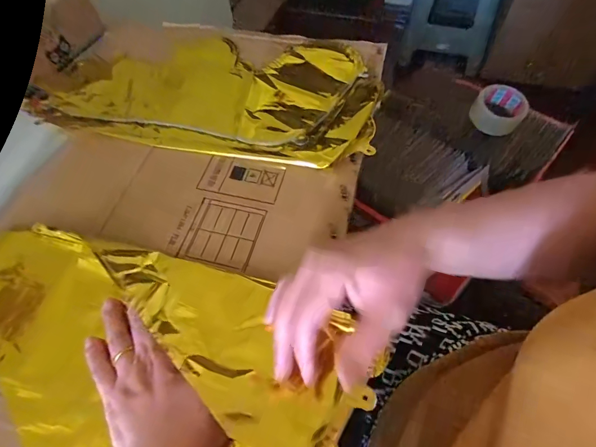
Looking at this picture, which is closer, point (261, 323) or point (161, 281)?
point (261, 323)

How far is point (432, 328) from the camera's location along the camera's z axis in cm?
48.6

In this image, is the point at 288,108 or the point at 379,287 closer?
the point at 379,287

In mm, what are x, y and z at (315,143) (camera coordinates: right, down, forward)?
(20, -94, 421)

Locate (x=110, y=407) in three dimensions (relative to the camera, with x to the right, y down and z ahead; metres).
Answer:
(-0.139, 0.137, 0.268)

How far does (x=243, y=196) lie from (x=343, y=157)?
121 millimetres

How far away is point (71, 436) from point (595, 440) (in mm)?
332

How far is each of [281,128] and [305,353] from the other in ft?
0.952

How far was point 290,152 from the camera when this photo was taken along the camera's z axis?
415 millimetres

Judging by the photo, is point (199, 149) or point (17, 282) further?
point (199, 149)

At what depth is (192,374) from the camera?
0.875ft

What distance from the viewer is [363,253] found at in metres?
0.239

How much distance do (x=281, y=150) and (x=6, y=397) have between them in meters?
0.338

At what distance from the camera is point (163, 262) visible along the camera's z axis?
344 millimetres

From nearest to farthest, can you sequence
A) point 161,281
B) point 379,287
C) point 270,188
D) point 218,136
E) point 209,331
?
point 379,287 < point 209,331 < point 161,281 < point 270,188 < point 218,136

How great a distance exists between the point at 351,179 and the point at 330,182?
23 millimetres

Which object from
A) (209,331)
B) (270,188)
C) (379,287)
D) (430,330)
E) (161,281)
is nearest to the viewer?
(379,287)

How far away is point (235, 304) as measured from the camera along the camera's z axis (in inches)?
12.21

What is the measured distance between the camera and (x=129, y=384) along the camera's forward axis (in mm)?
273

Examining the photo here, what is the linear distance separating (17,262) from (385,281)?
0.356m

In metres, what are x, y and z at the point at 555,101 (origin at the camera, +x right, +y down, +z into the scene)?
(1.224, -0.582, 1.709)

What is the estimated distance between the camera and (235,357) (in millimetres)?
275

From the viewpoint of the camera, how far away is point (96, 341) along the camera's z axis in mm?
309
